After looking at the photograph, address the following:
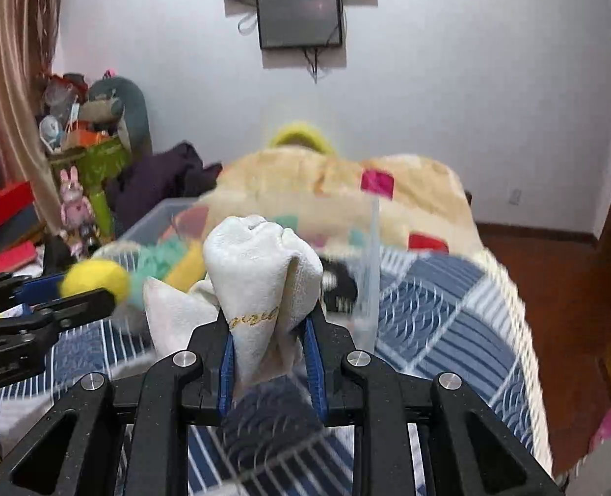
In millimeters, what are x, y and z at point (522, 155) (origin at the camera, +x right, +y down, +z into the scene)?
(1240, -484, 1324)

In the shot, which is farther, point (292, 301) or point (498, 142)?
point (498, 142)

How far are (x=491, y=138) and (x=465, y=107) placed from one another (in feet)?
0.743

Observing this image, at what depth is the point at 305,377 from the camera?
0.713 ft

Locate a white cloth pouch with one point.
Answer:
[261,275]

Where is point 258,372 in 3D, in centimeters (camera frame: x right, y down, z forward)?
(-1.6, 4.5, 10.1)

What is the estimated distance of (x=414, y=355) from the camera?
22.1 cm

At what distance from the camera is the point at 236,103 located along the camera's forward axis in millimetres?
1441

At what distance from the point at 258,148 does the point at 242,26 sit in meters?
0.684

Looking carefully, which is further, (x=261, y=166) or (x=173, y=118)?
(x=173, y=118)

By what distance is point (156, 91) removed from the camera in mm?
1432

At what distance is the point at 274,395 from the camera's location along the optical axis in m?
0.205

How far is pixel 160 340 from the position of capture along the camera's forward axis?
0.107 metres

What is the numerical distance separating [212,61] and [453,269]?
1567mm

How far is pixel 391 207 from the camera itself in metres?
0.660

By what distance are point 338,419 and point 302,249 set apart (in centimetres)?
5.7

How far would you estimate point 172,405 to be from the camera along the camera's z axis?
0.196 feet

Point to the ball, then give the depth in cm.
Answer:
(94, 278), 15.3 cm

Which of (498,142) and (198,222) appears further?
(498,142)
